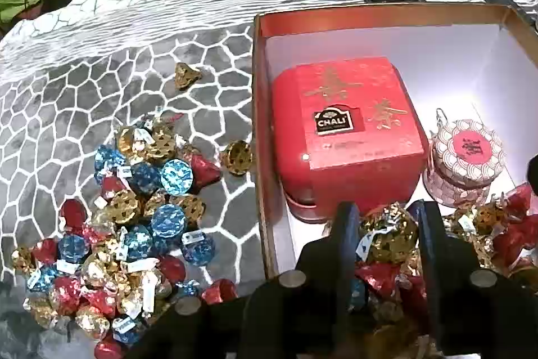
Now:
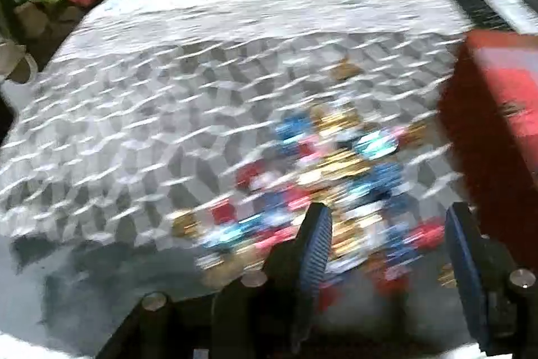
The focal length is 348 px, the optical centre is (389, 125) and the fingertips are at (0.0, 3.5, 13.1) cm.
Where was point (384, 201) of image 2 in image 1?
[178, 250]
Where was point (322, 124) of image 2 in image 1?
[132, 152]
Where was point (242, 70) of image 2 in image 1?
[98, 88]
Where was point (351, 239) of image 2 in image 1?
[132, 297]
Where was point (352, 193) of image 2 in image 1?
[131, 241]
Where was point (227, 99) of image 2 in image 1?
[78, 124]
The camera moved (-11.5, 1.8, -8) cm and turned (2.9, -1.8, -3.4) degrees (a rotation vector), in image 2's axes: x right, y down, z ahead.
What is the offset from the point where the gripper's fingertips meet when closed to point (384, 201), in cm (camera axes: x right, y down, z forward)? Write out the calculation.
Same point in image 1: (178, 250)
Lens distortion: too large to triangulate
Estimated depth ≈ 24.9 cm
Right of the camera = (x − centre x) × depth / focal length = (384 − 389) × 24.9 / 348 = -0.4 cm
Down from the camera = (y − centre y) × depth / focal length = (201 − 125) × 24.9 / 348 = 5.4 cm
Offset = (right, down, depth) − fingertips = (-0.4, 5.4, 24.9) − (0.0, 3.5, 13.1) = (-0.4, 1.9, 11.8) cm
Is that point where the fingertips would close? no
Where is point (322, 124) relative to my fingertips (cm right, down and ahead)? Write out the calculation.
Same point in image 1: (132, 152)
Lens distortion: too large to triangulate
Estimated depth ≈ 27.1 cm
Right of the camera = (x − centre x) × depth / focal length = (322 − 389) × 27.1 / 348 = -5.2 cm
Down from the camera = (y − centre y) × depth / focal length = (124 − 125) × 27.1 / 348 = -0.1 cm
Offset = (right, down, depth) − fingertips = (-5.2, -0.1, 27.1) − (0.0, 3.5, 13.1) = (-5.2, -3.6, 14.0) cm
Is that point where the fingertips would close? no
